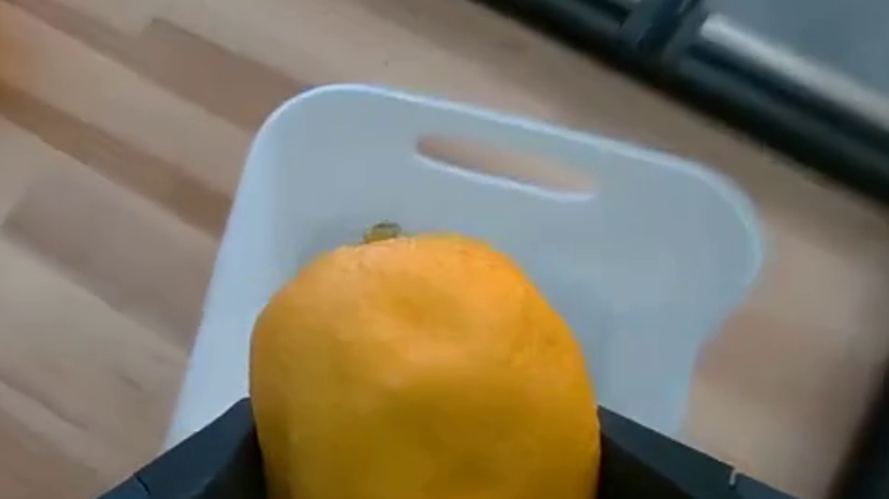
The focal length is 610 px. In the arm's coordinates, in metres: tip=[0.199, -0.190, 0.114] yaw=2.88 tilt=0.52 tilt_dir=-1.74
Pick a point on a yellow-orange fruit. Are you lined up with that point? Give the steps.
Yellow-orange fruit: pixel (426, 441)
Where the gripper would land: (428, 425)
Offset right in the picture ~ -0.002 m
Offset up in the picture ~ -0.001 m
Picture right, in the arm's axes = (cos(yaw), sin(yaw)) = (cos(2.88), sin(2.88)) = (-0.966, 0.259)
Picture up, in the arm's axes = (-sin(yaw), cos(yaw)) = (-0.259, -0.966)
Move = offset right * picture right + offset up * picture up = -0.002 * (-0.966, 0.259) + (-0.001) * (-0.259, -0.966) = (0.002, 0.000) m
New position = tip + move = (0.199, -0.190) + (0.002, 0.000) = (0.201, -0.190) m
Distance to move = sqrt(0.002**2 + 0.000**2) = 0.002 m
Lined up (within 0.02 m)? 0.002 < 0.02, so yes
